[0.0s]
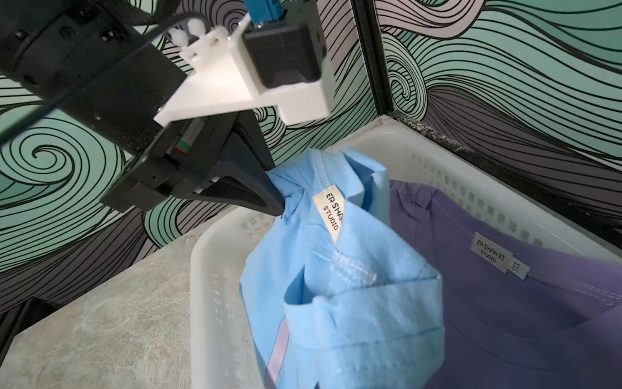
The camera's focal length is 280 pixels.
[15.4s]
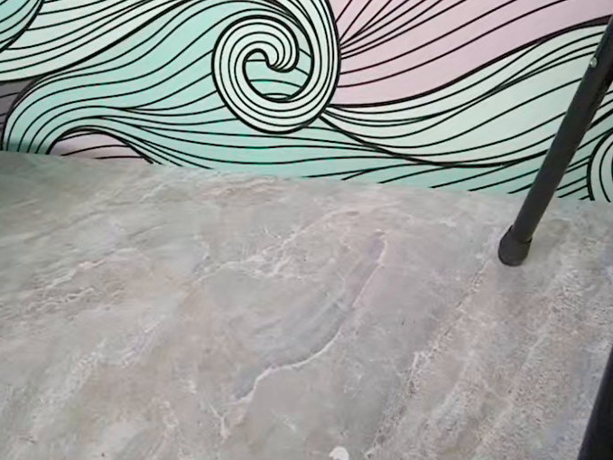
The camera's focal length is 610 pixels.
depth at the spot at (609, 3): 439 millimeters
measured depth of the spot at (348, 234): 446 millimeters
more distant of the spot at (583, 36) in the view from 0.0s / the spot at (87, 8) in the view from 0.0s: the spot at (583, 36) in the view from 0.0s
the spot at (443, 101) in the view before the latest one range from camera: 431 millimeters
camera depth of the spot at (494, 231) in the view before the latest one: 268 millimeters
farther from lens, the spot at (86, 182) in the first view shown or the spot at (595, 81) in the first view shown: the spot at (86, 182) in the first view shown
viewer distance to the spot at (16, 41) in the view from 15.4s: 560 millimeters
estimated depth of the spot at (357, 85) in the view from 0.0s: 547 millimeters
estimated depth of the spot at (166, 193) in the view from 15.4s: 498 millimeters
